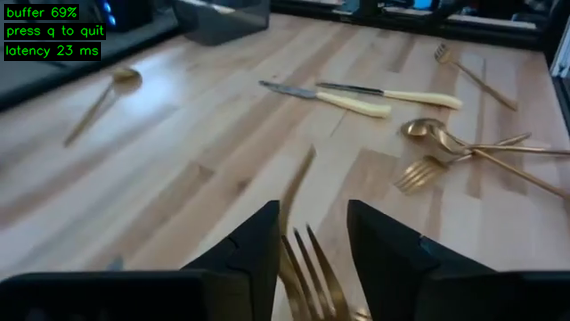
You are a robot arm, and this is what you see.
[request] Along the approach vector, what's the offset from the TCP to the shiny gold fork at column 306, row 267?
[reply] around 4.1 inches
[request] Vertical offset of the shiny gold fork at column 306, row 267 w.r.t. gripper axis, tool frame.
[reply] 4.4 inches down
